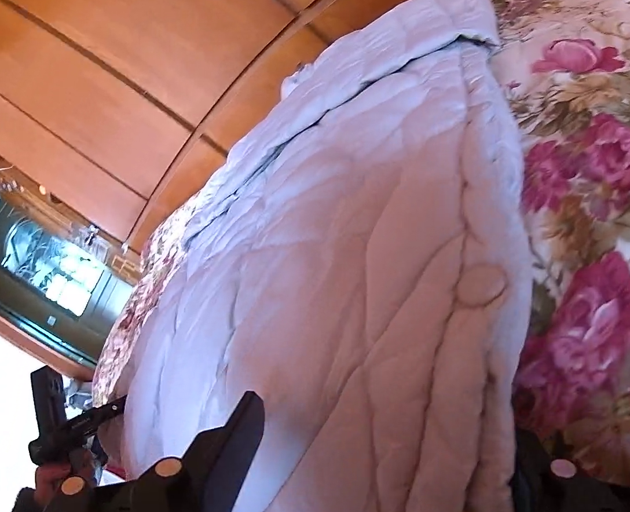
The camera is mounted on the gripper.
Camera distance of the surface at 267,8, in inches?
approximately 20.6in
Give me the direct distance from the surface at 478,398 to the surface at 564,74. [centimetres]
approximately 20.5cm
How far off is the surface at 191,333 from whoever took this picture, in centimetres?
approximately 23.4cm
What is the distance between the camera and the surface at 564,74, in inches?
approximately 6.3in
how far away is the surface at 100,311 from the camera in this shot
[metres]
approximately 3.408m
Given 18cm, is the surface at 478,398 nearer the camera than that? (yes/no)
yes
